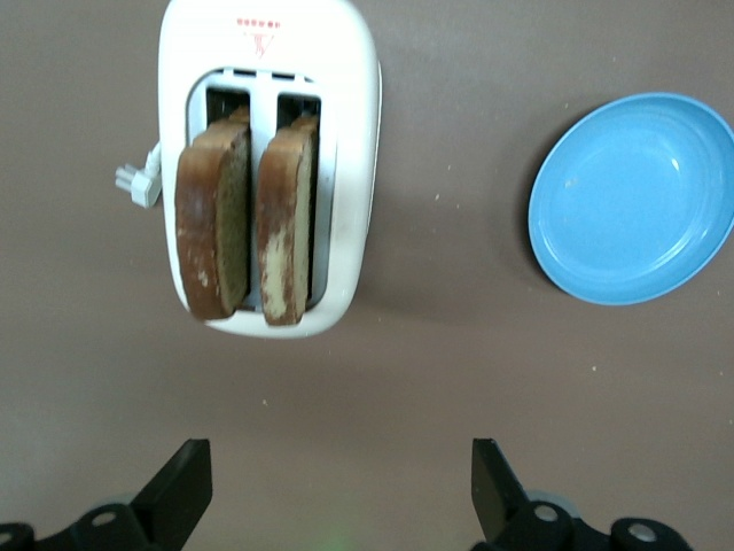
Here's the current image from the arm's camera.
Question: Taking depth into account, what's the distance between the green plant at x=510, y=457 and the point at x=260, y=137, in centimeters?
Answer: I can't see the green plant here.

